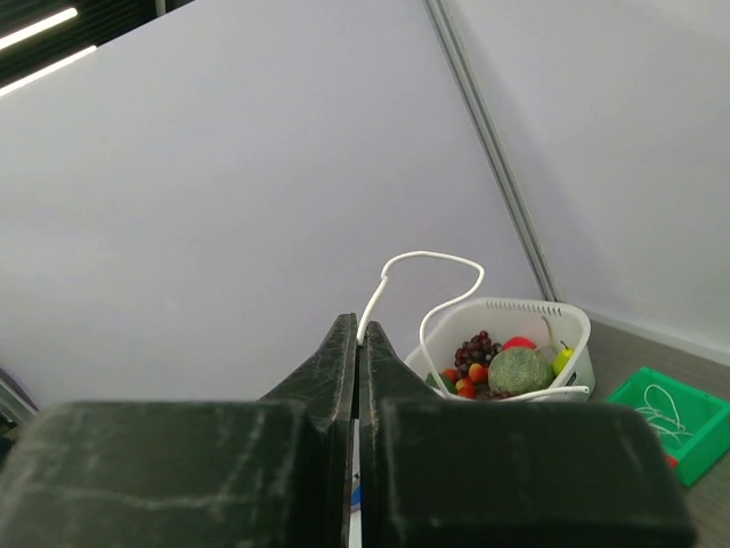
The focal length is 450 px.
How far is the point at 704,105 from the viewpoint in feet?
1.950

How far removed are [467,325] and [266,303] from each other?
1.534ft

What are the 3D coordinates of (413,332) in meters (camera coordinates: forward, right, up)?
(1.025, 0.107, -0.136)

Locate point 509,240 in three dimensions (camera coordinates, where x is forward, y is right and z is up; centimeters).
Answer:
(107.2, 34.2, 8.0)

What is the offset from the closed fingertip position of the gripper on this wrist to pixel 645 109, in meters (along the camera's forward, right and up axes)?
(0.517, 0.422, 0.266)

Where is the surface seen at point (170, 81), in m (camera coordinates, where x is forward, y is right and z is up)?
(0.743, -0.329, 0.321)

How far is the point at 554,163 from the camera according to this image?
0.886m

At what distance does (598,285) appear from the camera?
38.55 inches

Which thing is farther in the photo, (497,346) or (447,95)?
(497,346)

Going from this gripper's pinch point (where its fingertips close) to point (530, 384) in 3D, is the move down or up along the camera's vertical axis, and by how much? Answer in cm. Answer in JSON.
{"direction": "down", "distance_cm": 18.4}

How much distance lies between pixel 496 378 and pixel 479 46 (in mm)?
651

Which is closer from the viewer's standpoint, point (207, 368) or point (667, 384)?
point (667, 384)

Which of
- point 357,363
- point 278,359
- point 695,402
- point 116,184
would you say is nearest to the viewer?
point 357,363

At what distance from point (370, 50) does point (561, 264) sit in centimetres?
63.9

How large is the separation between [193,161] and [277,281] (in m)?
0.267

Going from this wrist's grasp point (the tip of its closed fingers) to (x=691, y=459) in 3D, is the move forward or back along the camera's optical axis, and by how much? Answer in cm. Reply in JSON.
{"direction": "forward", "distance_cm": 46.2}

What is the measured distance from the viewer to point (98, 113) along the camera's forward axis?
2.342 feet

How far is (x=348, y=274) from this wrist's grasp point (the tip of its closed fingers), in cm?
78.6

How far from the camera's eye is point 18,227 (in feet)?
2.307

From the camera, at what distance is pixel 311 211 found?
2.881 ft

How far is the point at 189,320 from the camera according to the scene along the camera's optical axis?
2.731 feet

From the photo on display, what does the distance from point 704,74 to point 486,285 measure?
597 millimetres

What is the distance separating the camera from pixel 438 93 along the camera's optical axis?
3.042ft

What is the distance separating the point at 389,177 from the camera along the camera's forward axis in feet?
3.036

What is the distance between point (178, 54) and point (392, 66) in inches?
15.54

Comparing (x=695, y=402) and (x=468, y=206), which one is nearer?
(x=695, y=402)

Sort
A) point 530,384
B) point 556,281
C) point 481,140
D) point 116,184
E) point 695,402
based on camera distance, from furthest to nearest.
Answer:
1. point 556,281
2. point 481,140
3. point 530,384
4. point 116,184
5. point 695,402
